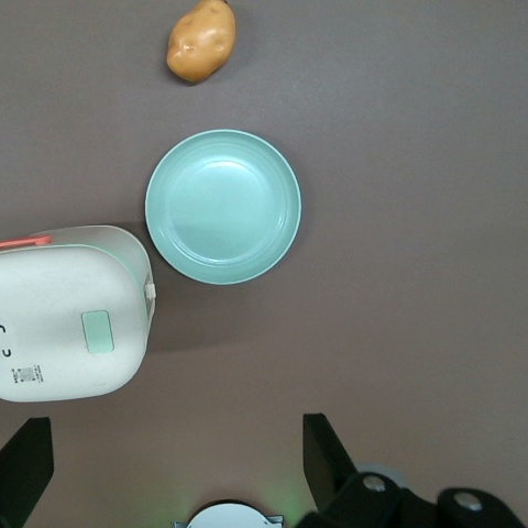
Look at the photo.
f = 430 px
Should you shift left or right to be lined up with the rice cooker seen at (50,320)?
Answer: left
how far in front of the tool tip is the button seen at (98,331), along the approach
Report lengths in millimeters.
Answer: around 257 millimeters
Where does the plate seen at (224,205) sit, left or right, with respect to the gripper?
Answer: right
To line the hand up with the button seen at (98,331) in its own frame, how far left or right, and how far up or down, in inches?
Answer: left 3.9 inches / down 1.8 inches
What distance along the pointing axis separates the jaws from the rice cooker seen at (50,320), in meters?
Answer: around 0.254 meters
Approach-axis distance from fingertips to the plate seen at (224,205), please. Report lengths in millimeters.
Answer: around 424 millimeters
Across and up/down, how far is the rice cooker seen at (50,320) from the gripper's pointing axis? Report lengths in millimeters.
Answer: left 146 millimeters / down 34 millimeters
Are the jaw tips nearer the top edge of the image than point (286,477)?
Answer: yes
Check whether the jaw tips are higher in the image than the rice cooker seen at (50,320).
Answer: no
